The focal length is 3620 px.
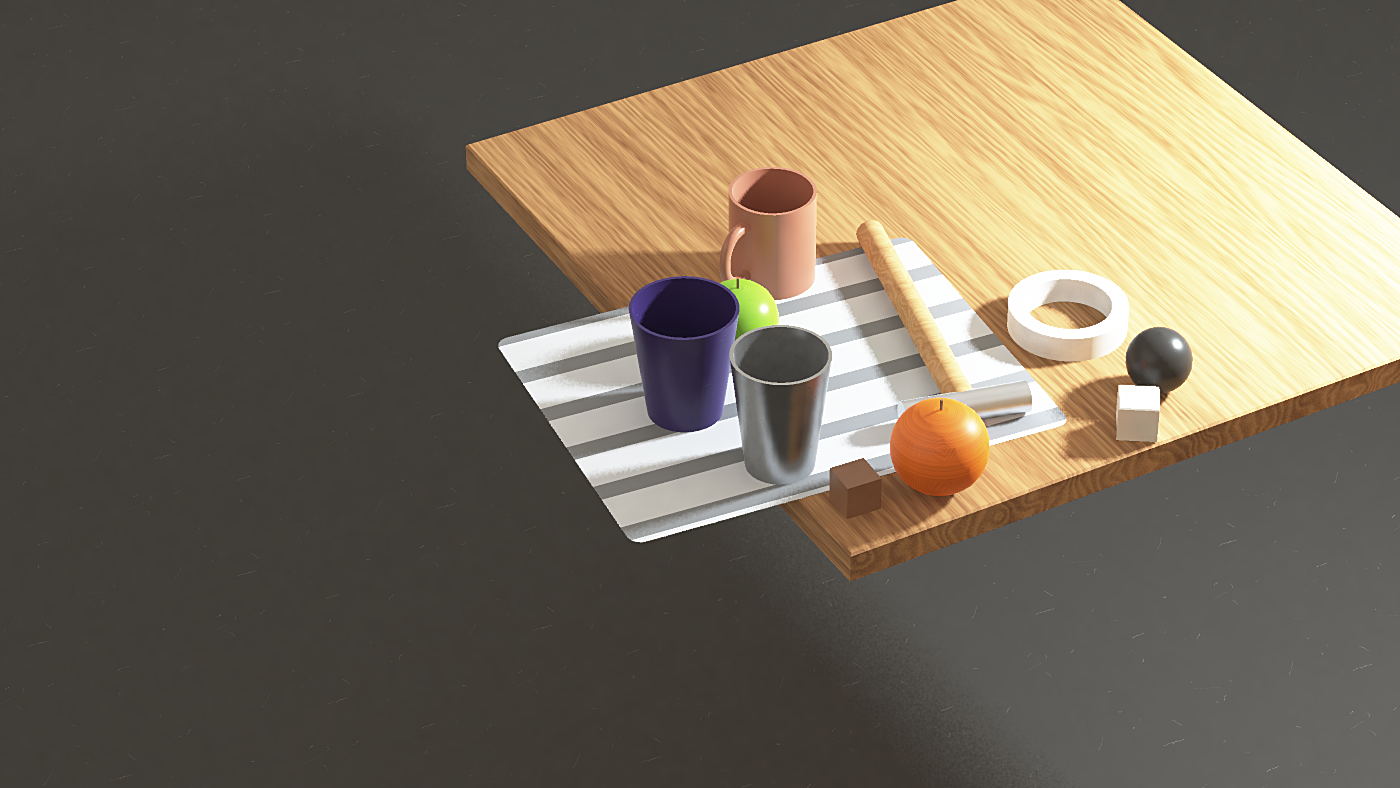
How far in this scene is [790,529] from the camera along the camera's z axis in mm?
4048

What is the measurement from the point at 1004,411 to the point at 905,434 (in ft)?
0.463

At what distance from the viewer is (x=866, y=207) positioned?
330.0 cm

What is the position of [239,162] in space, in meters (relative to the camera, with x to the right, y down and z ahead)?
(-0.594, -0.299, 4.666)

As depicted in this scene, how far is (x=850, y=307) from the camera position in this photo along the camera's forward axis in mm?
3171

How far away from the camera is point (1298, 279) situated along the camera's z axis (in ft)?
10.507

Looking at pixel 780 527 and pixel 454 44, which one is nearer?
pixel 780 527

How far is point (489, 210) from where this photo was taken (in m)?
4.572

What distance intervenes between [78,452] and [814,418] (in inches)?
58.22

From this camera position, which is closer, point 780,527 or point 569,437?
point 569,437

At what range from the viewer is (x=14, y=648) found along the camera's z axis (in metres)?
3.891

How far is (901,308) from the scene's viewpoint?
10.290 feet

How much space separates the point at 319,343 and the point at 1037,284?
140.4 cm

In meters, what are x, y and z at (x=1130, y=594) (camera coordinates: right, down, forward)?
(0.470, 0.219, 3.953)

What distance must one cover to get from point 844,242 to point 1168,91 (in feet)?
1.337

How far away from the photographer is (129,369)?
4301 mm

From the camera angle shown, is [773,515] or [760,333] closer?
[760,333]

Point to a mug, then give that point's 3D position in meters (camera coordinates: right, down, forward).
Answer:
(771, 231), at (0.062, -0.141, 3.138)
